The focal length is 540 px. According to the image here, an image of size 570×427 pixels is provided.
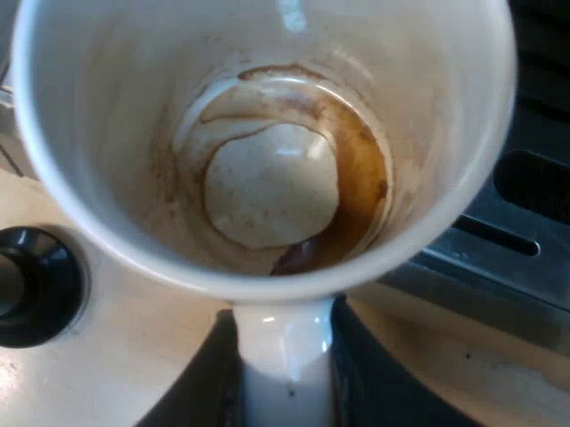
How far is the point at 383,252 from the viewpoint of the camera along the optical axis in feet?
0.298

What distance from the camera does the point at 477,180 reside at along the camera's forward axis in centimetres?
9.6

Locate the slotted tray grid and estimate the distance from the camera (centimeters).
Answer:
[525,204], 18.8 centimeters

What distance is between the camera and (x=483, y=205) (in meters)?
0.186

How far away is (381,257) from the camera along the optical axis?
0.090m

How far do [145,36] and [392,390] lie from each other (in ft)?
0.304

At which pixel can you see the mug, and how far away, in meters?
[267,179], 0.172 meters

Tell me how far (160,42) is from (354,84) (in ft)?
0.186

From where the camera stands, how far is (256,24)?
0.460ft

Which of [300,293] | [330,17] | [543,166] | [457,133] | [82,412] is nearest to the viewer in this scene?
[300,293]

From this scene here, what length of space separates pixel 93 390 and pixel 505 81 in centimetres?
20.5

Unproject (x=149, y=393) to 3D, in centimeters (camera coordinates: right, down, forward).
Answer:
(-6.1, 7.2, 23.3)

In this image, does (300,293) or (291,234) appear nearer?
(300,293)

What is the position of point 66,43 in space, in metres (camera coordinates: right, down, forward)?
(-0.042, -0.034, 0.102)

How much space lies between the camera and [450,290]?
0.182m

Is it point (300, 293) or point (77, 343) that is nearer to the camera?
point (300, 293)

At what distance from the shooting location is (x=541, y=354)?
0.183 m

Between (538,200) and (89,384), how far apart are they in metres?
0.192

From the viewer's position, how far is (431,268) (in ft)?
0.599
